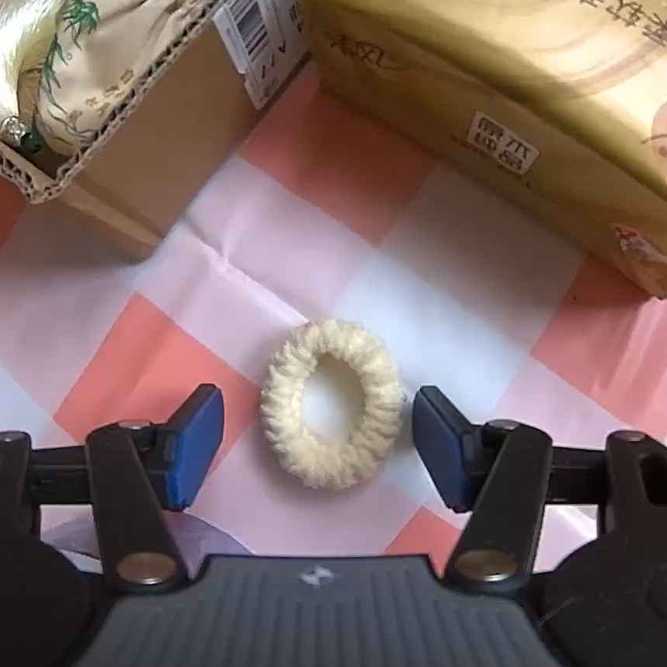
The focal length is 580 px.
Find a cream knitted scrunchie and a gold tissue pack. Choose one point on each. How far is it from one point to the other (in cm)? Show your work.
Cream knitted scrunchie: pixel (323, 462), depth ≈ 15.5 cm
Gold tissue pack: pixel (555, 36), depth ≈ 12.1 cm
Difference in the image plane ≈ 12.2 cm
Depth difference = 15.5 - 12.1 = 3.4 cm
Distance = sqrt(difference in the image plane^2 + depth difference^2) = sqrt(12.2^2 + 3.4^2) = 12.7 cm
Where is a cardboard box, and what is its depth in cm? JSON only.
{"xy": [138, 176], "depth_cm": 14.2}
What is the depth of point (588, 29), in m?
0.121
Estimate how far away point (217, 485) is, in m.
0.169
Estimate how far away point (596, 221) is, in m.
0.145
